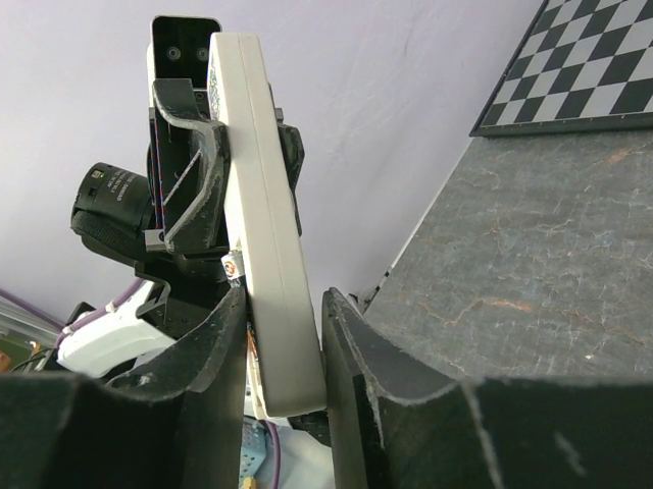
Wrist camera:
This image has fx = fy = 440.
Would you say point (27, 349) lies more than 100 centimeters from where the camera is? Return JSON.
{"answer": false}
Report the depth value at point (91, 150). Use centimeters. Return JSON.
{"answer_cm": 65.4}
Distance of point (628, 137) relative to point (113, 65)? Use centimeters. Return JSON.
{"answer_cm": 64.8}
Please report the distance between the lens and point (628, 137). Use centimeters. Return JSON.
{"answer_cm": 44.4}
camera to point (569, 253) distance pls
Use centimeters. Return JSON.
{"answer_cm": 44.0}
